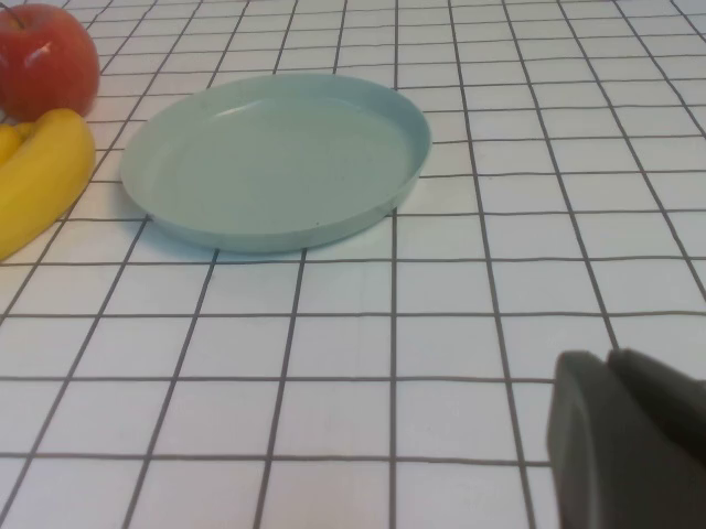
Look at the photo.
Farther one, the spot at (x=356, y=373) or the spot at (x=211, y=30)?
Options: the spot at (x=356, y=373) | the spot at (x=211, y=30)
the spot at (x=211, y=30)
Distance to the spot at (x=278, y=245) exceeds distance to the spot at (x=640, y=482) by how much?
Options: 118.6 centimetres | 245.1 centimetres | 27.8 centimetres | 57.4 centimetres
27.8 centimetres
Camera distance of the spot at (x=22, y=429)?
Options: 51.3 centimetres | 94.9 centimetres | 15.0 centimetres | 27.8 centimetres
27.8 centimetres
